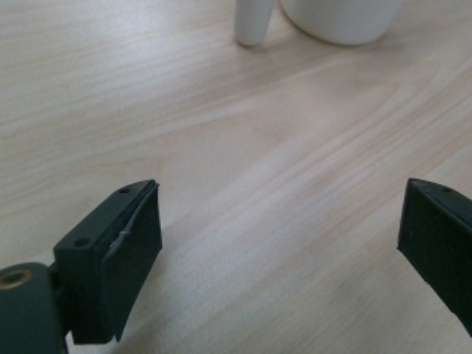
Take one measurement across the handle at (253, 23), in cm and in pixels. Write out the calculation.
Real size ≈ 1.6 cm
Edge pixels: (235, 23), (267, 23)
Size in pixels = 267 - 235 = 32 px
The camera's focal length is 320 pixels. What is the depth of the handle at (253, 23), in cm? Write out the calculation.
Depth = focal length · real size / size in pixels = 320 · 1.6 / 32 = 16.0 cm
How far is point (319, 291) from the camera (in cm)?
11.6
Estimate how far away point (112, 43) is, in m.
0.158
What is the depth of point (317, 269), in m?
0.120
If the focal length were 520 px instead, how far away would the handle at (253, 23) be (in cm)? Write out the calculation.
Depth = focal length · real size / size in pixels = 520 · 1.6 / 32 = 26.0 cm
